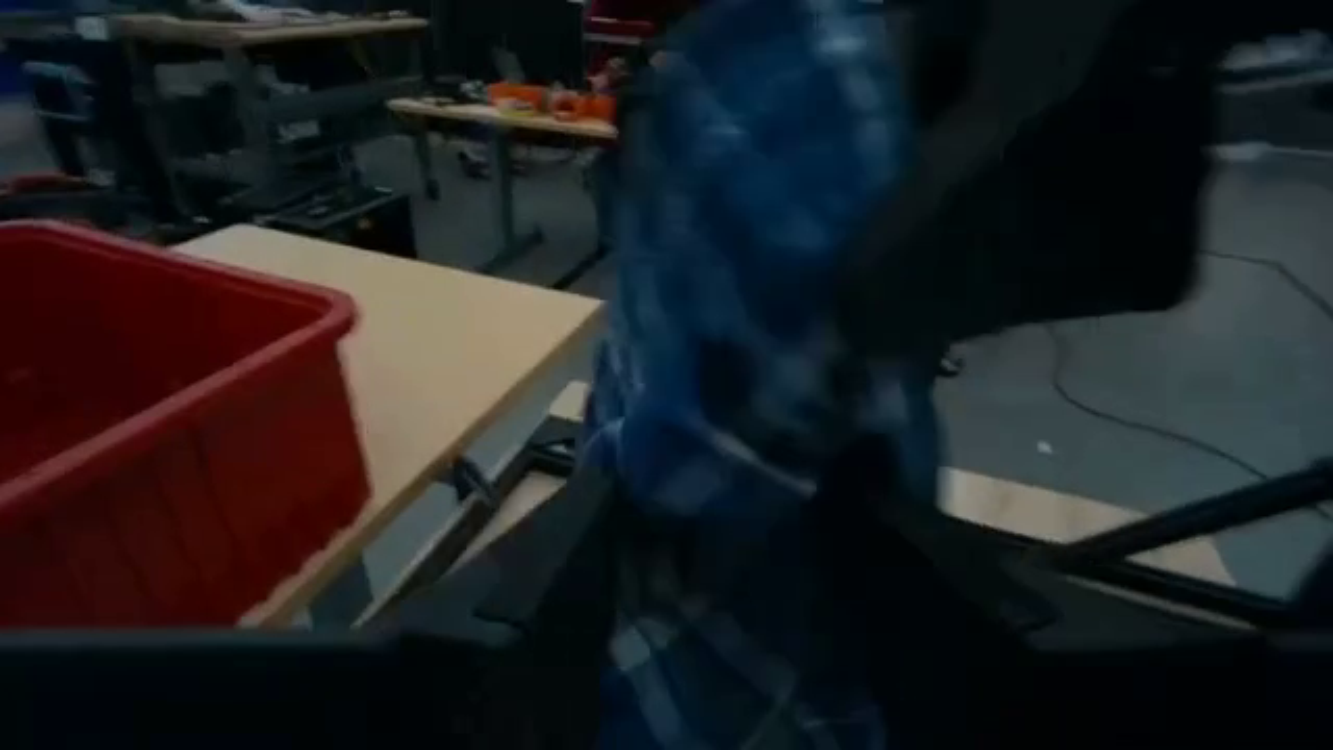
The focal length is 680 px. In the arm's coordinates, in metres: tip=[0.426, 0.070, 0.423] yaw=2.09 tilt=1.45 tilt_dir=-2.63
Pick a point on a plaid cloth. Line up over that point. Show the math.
Plaid cloth: pixel (750, 355)
Going straight down, the gripper lands at: (734, 499)
Offset right in the picture ≈ -0.001 m
Offset up in the picture ≈ -0.004 m
Picture right, in the arm's axes = (cos(yaw), sin(yaw)) = (cos(2.09), sin(2.09)) = (-0.496, 0.868)
Picture up, in the arm's axes = (-sin(yaw), cos(yaw)) = (-0.868, -0.496)
Move = offset right × picture right + offset up × picture up = -0.001 × (-0.496, 0.868) + (-0.004) × (-0.868, -0.496) = (0.004, 0.001) m
New position = tip + move = (0.426, 0.070) + (0.004, 0.001) = (0.430, 0.071) m
Distance to move = √(0.004² + 0.001²) = 0.004 m
Lined up to begin with (within 0.02 m)? 0.004 < 0.02, so yes
